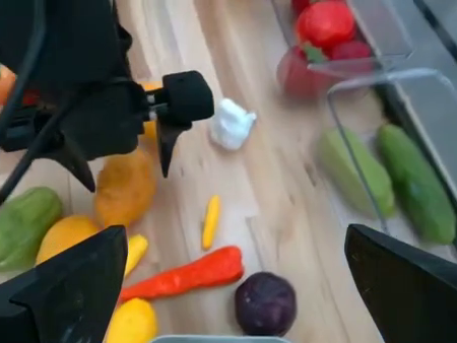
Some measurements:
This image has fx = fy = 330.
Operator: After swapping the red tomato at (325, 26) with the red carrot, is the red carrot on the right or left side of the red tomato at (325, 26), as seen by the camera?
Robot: right
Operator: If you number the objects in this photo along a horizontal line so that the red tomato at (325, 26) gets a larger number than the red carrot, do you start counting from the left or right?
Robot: left
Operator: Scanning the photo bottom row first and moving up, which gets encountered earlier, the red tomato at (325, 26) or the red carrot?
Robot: the red carrot
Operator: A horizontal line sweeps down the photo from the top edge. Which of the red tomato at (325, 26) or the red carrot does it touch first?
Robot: the red tomato
